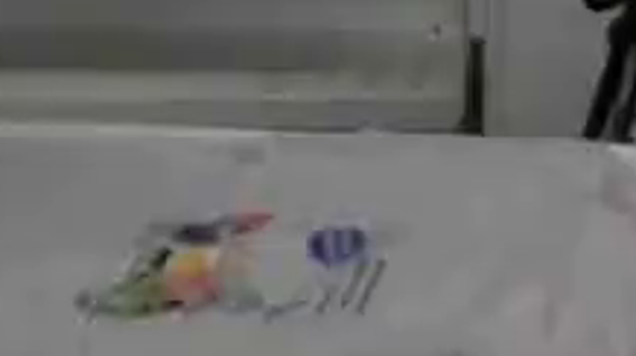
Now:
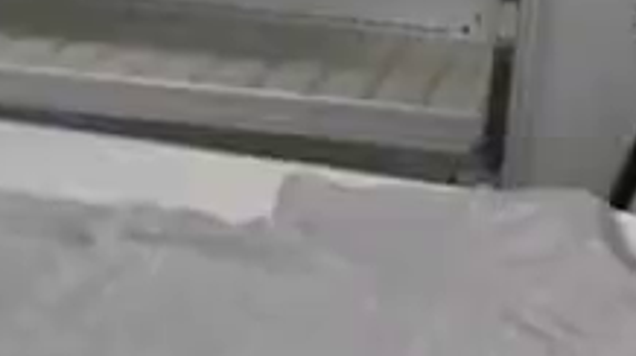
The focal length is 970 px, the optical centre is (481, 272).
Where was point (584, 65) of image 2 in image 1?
[541, 53]
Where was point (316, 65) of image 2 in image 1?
[317, 72]
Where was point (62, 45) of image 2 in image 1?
[101, 76]
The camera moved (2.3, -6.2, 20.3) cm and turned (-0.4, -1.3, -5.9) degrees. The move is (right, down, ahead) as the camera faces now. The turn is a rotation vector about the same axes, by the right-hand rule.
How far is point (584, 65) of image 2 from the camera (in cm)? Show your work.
Same point in image 1: (541, 53)
Lens distortion: small
Corrected for the turn = (541, 53) rotated by (0.4, 1.3, 5.9) degrees = (586, 54)
Shift in y = 54 - 65 = -11 px
Pixels from centre = 54 - 272 = -218 px
Depth = (focal length × move down - pixels from centre × move ahead) / shift = (970 × (-6.2) - (-218) × 20.3) / (-11) = (-6014 - (-4425.4)) / (-11) = -1588.6 / (-11) = 144.4 cm
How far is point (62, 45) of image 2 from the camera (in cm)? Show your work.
Same point in image 1: (101, 76)
Lens distortion: small
Corrected for the turn = (101, 76) rotated by (0.4, 1.3, 5.9) degrees = (148, 34)
Shift in x = 148 - 62 = 86 px
Pixels from centre = 148 - 481 = -333 px
Depth = (focal length × move right - pixels from centre × move ahead) / shift = (970 × 2.3 - (-333) × 20.3) / 86 = (2231 - (-6759.9)) / 86 = 8990.9 / 86 = 104.5 cm
